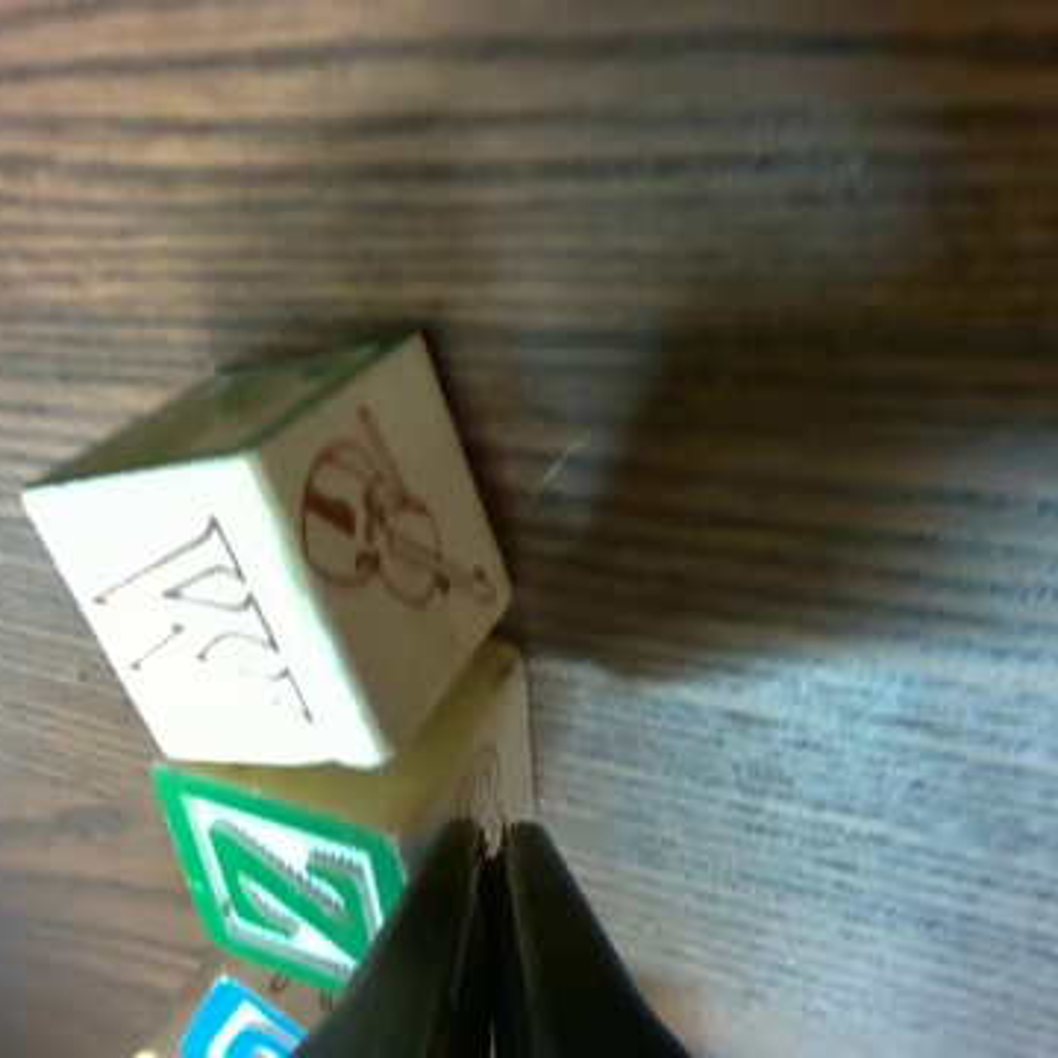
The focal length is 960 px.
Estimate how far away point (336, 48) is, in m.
0.083
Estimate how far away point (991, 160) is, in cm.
6.7
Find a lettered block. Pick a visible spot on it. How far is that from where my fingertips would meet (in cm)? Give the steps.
Where the fingertips would meet: at (486, 875), depth ≈ 9.5 cm
Lettered block: at (265, 527), depth ≈ 7.5 cm
Forward = object depth − fingertip depth = 7.5 − 9.5 = -2.0 cm
Right of the fingertips ≈ -1.7 cm
Down from the fingertips ≈ -3.5 cm
Straight-line distance = √(forward² + right² + down²) = √((-2.0)² + (-1.7)² + (-3.5)²) = 4.4 cm
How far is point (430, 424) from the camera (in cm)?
9.3
